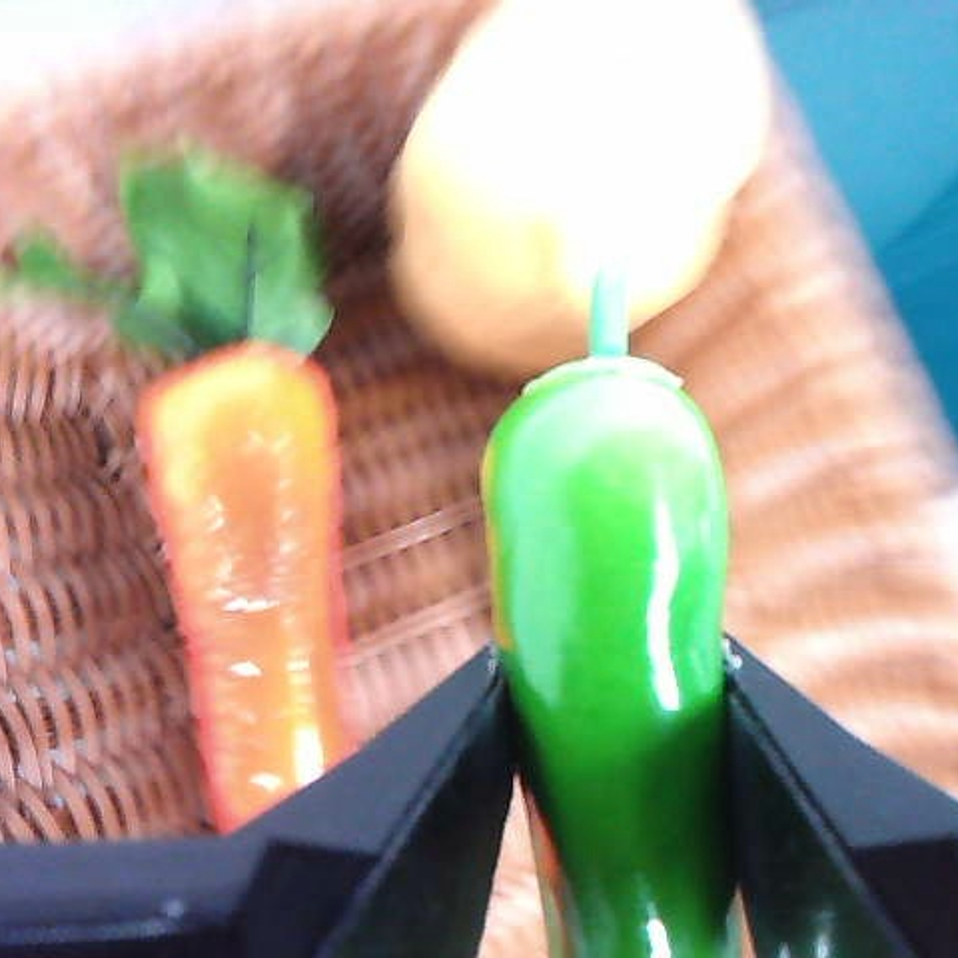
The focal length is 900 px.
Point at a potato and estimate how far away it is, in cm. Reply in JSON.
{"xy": [569, 168], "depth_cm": 17.8}
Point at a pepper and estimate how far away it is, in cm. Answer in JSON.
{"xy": [609, 601], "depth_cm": 10.1}
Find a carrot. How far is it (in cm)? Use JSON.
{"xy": [250, 549], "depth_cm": 20.0}
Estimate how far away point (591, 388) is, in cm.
10.4
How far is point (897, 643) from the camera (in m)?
0.200
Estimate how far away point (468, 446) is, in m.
0.247
